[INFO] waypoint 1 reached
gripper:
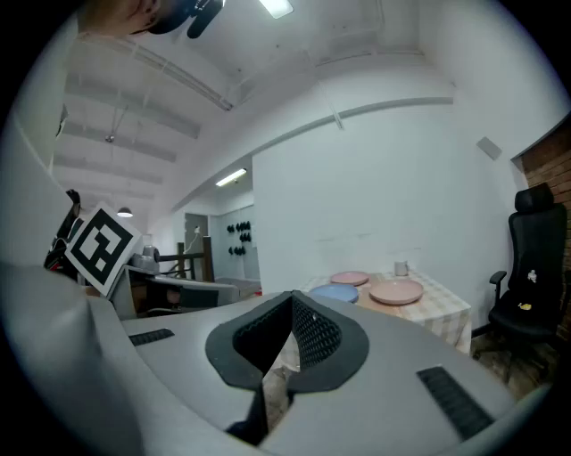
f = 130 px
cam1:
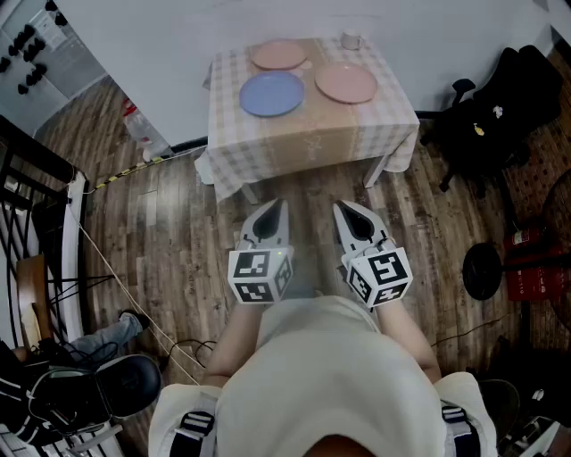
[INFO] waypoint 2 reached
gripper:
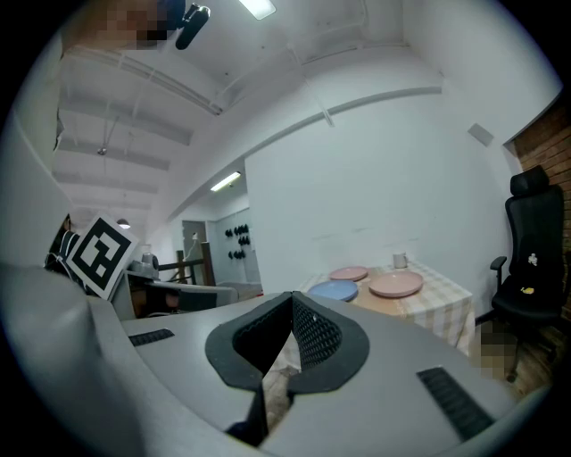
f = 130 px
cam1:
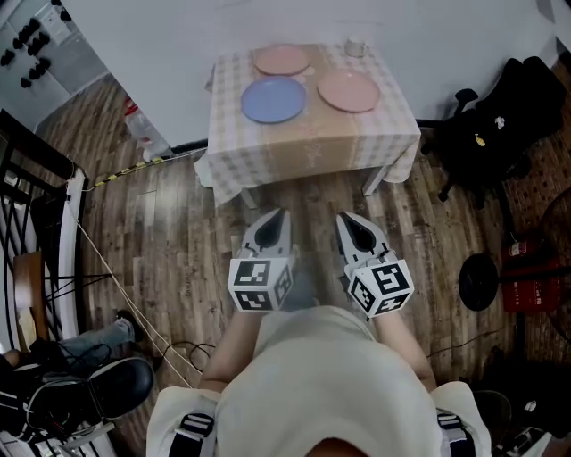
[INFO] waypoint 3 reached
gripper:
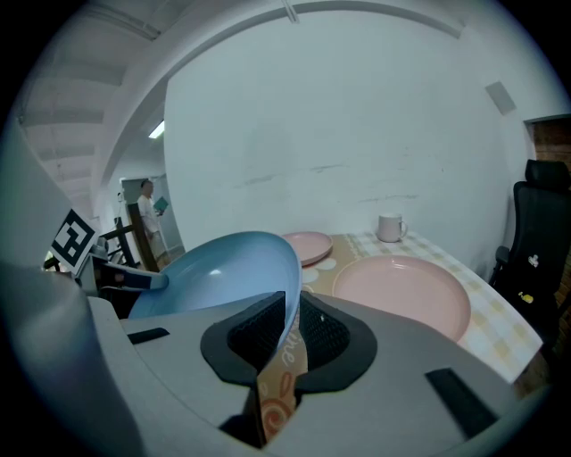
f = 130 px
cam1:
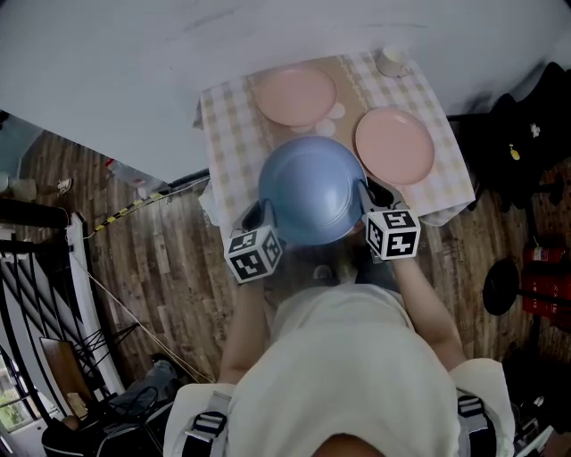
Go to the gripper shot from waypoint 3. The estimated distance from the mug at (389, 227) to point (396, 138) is 38 cm.
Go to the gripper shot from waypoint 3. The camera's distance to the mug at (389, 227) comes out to 40 cm.
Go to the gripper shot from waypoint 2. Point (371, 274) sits 74 cm from the camera.
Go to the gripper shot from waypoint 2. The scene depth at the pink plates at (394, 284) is 51 cm.
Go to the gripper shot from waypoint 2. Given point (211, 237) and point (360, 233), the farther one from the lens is point (211, 237).
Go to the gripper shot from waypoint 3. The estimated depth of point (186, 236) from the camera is 81 cm.
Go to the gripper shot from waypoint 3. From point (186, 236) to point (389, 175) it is 122 cm.
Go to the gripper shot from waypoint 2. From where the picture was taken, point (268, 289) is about 128 cm away.
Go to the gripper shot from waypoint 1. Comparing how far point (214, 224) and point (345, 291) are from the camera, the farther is point (214, 224).
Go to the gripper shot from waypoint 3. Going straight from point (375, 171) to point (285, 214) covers 42 cm.
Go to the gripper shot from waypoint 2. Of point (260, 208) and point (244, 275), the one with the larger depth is point (244, 275).
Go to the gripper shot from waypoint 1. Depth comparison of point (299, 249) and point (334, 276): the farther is point (299, 249).
